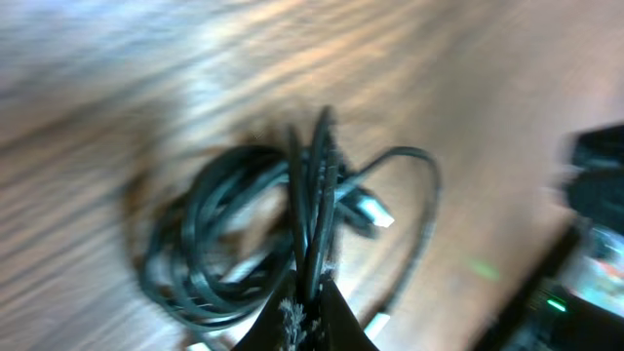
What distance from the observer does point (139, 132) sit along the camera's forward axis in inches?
4.90

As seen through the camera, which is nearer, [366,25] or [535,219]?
[366,25]

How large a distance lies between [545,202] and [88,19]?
41.6cm

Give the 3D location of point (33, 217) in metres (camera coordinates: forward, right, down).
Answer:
(0.113, -0.100, 0.015)

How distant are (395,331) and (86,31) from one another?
10.41 inches

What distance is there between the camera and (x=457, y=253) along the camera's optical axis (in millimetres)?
271

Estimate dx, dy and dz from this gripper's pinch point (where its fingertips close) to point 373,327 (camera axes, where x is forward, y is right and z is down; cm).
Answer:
(13.8, 4.6, 7.8)

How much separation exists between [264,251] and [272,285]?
18mm

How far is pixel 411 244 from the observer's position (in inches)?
9.20

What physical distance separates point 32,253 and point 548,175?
0.413 meters

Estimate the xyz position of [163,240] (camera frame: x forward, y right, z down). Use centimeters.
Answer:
(13.8, -6.5, 2.8)

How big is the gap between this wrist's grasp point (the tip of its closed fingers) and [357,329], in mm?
35

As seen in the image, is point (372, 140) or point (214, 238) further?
point (372, 140)

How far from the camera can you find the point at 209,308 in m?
0.145

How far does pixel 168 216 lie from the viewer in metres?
0.137

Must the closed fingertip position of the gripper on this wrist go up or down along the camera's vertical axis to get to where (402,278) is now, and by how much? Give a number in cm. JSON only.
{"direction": "down", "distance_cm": 4.3}

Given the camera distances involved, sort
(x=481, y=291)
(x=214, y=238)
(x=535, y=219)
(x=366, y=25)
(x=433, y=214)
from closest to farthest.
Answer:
(x=214, y=238)
(x=366, y=25)
(x=433, y=214)
(x=481, y=291)
(x=535, y=219)

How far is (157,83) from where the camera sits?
0.124 m

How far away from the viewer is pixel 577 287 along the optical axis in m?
0.389

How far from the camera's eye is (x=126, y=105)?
0.120 m

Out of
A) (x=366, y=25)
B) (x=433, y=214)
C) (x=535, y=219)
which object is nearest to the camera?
(x=366, y=25)

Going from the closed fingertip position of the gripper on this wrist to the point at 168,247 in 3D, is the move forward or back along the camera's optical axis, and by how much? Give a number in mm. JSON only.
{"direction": "forward", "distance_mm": 44}

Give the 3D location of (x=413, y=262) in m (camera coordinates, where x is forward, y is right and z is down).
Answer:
(0.240, 0.077, 0.066)

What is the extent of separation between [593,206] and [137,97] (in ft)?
0.582

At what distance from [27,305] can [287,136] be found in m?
0.123

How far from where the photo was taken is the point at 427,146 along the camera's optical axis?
218 mm

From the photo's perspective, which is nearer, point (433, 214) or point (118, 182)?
point (118, 182)
